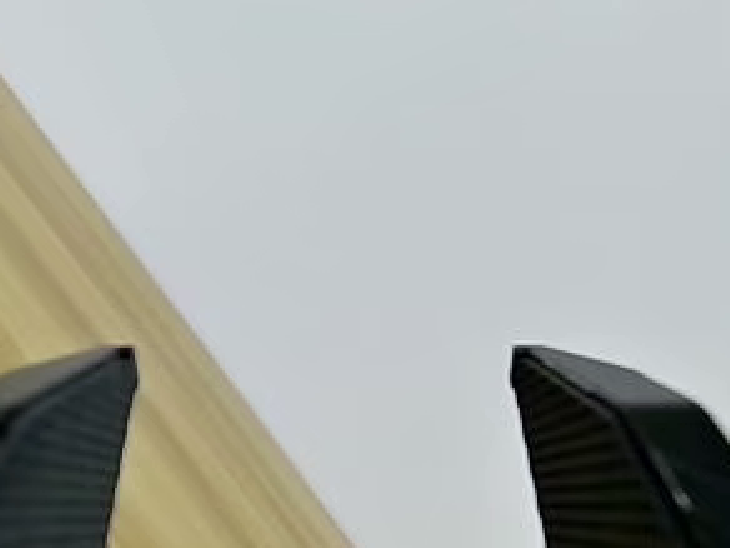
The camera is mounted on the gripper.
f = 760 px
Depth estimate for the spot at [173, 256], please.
~64.5 cm
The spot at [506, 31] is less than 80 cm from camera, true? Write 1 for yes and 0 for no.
1
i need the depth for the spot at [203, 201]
~64.3 cm
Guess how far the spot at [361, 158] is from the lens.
~65.4 cm
